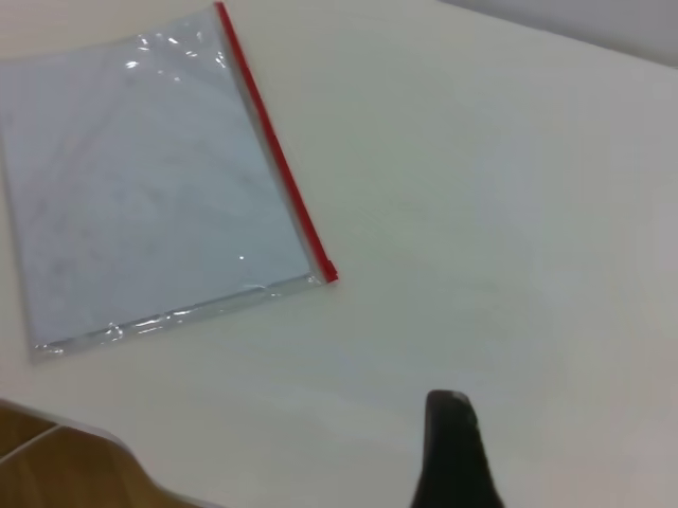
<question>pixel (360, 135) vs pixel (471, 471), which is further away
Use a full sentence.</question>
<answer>Comparing pixel (360, 135) with pixel (471, 471), the object at greater depth is pixel (360, 135).</answer>
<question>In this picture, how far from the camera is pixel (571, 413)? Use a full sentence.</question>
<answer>The estimated depth of pixel (571, 413) from the camera is 49.5 cm.</answer>
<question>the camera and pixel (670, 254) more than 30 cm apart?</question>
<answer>Yes</answer>
